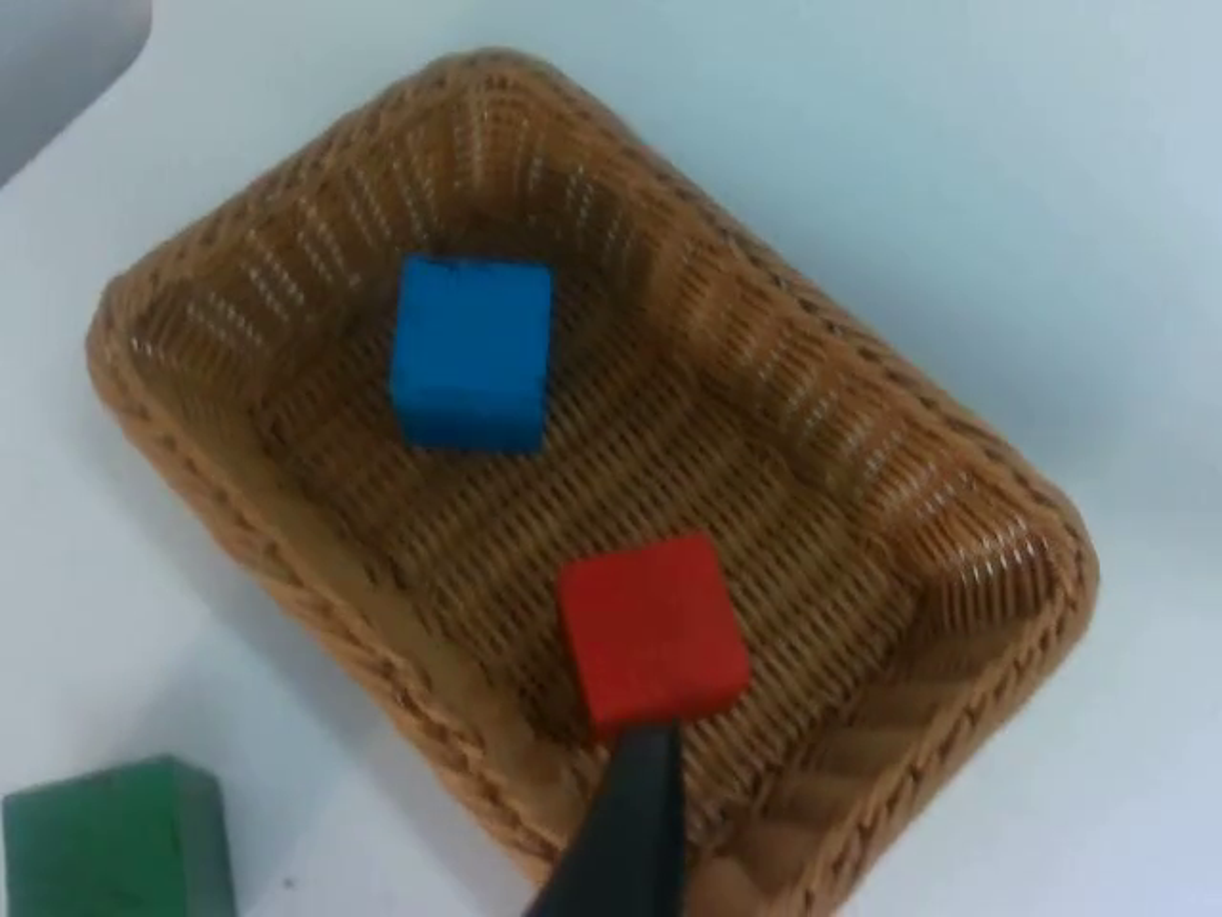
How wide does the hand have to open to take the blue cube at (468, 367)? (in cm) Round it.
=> Probably around 5cm.
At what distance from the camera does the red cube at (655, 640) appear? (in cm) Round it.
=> It's about 35cm away.
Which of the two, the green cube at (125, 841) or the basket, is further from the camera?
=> I think the basket.
